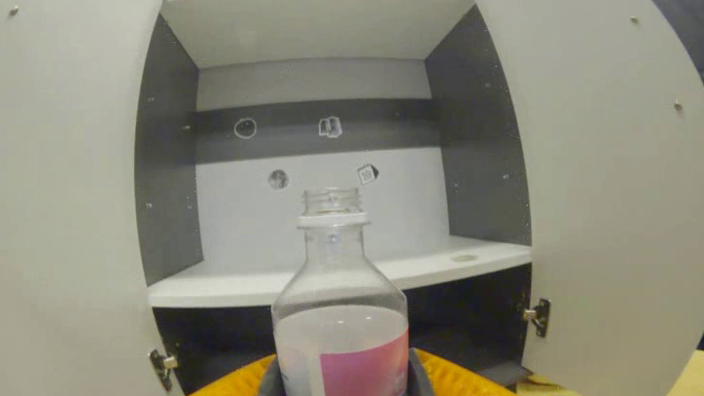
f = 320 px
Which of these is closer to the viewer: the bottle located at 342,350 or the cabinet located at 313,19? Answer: The bottle, by the look of it.
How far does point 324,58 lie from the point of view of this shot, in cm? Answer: Around 60.4 cm.
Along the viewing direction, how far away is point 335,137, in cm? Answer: 61.0 cm, roughly.
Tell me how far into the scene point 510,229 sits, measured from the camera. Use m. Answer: It's roughly 0.426 m from the lens.
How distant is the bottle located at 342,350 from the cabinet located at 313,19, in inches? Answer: Around 21.2 in, point to point.
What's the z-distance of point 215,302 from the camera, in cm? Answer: Estimated at 29.7 cm.
